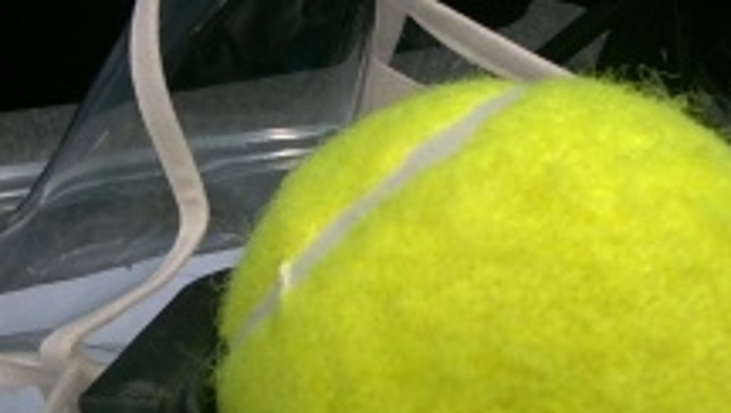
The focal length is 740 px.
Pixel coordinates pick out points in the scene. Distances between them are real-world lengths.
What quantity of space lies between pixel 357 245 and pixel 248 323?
14 mm

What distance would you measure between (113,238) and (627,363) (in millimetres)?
262

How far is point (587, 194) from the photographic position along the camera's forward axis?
0.062m

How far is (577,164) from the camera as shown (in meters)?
0.064

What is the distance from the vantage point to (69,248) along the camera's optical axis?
297 mm

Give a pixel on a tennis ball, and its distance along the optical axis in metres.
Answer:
[539,374], 0.058 metres

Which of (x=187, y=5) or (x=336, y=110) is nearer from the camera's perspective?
(x=187, y=5)

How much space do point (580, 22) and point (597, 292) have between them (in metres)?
1.380

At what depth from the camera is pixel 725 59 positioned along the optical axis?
151.5 cm

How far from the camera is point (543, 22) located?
1.466 metres

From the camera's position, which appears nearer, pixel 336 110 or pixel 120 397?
pixel 120 397

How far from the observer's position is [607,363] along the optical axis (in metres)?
0.058

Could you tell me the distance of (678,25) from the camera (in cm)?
130.1

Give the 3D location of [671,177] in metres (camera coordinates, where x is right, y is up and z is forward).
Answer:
(0.027, 0.003, 0.064)

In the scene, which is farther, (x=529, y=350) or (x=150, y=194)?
(x=150, y=194)

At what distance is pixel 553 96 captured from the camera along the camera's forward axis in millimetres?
71

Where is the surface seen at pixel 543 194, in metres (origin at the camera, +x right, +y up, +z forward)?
(0.015, 0.001, 0.063)

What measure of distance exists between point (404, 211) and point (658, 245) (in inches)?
0.87
